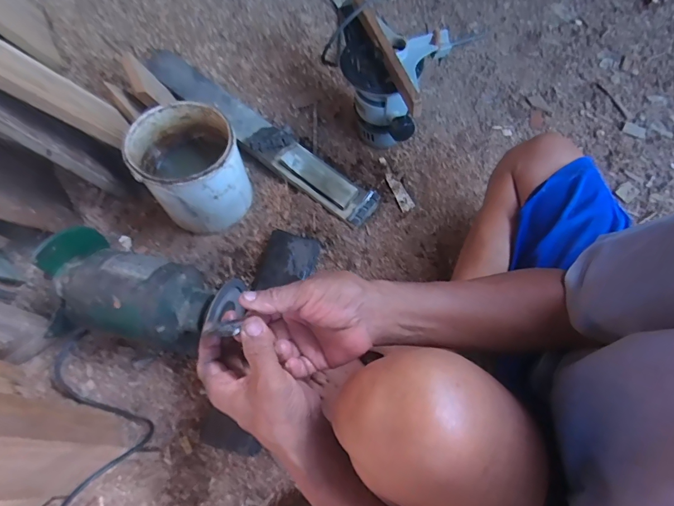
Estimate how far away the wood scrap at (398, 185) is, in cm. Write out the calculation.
Edges: (378, 158), (410, 210)
True size: about 13.4 cm
Size in the image = sqrt((410 - 378)^2 + (210 - 158)^2) = 61 px
Focal length: about 400 px
Distance from the camera = focal length * true size / size in the image = 400 * 13.4 / 61 = 87.9 cm
